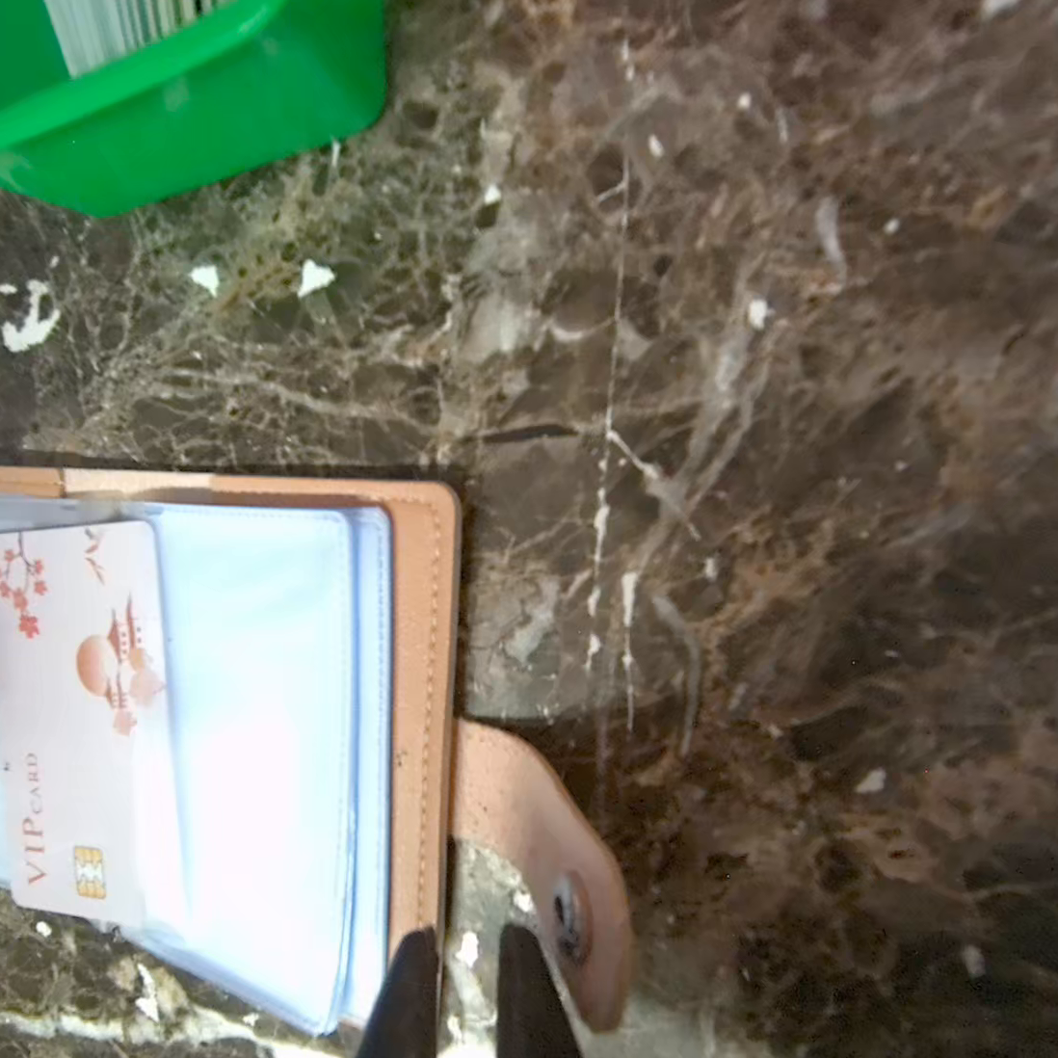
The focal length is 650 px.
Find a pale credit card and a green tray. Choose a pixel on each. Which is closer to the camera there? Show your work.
Pale credit card: at (73, 582), depth ≈ 14.7 cm
Green tray: at (266, 80), depth ≈ 10.1 cm
Comparison: 10.1 < 14.7
Answer: green tray
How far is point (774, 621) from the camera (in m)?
0.10
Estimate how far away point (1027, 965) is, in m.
0.09
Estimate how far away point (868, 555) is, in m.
0.10
